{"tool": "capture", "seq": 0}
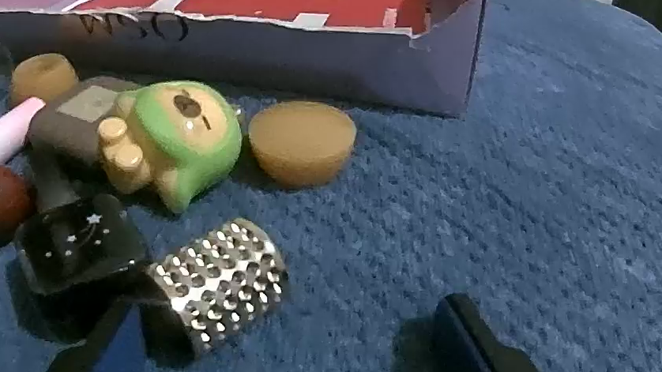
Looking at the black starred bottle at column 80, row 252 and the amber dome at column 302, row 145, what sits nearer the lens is the black starred bottle.
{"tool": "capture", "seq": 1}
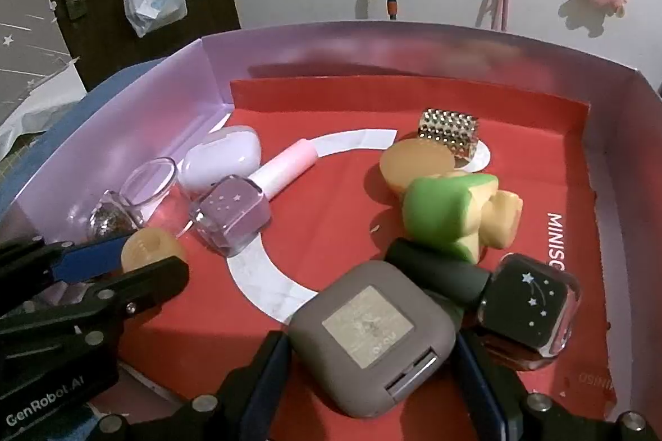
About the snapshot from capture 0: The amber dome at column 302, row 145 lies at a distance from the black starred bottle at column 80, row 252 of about 3 in.
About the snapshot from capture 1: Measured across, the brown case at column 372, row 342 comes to 2 in.
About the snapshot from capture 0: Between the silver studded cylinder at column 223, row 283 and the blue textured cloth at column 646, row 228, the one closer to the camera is the silver studded cylinder.
